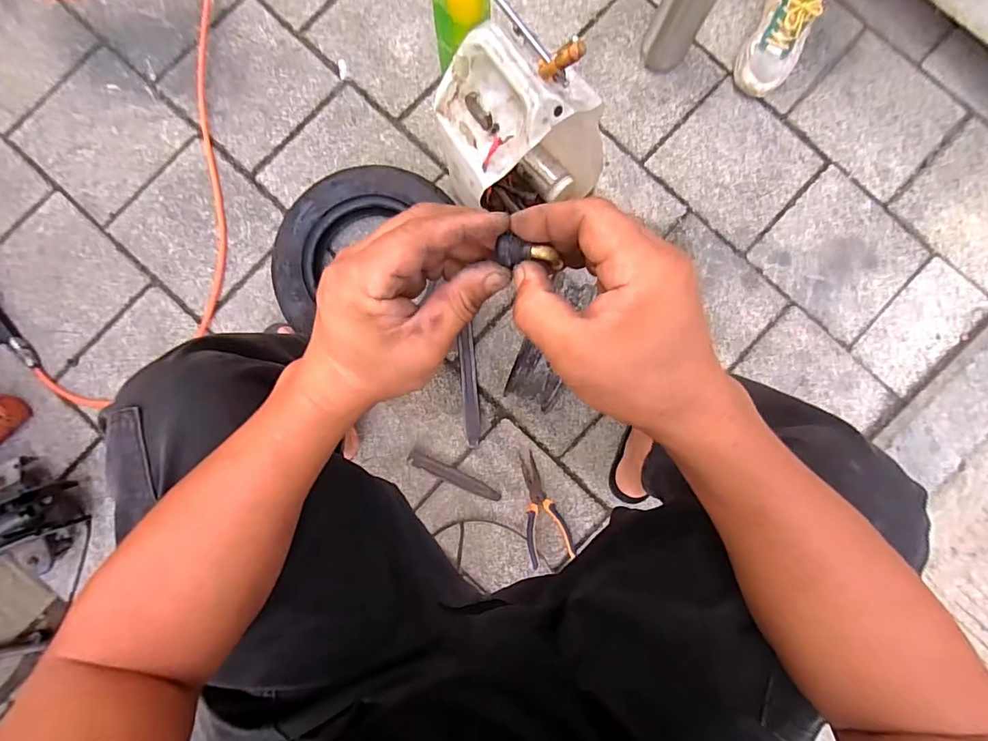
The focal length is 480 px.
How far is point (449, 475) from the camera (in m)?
0.845
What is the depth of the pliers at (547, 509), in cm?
84.2
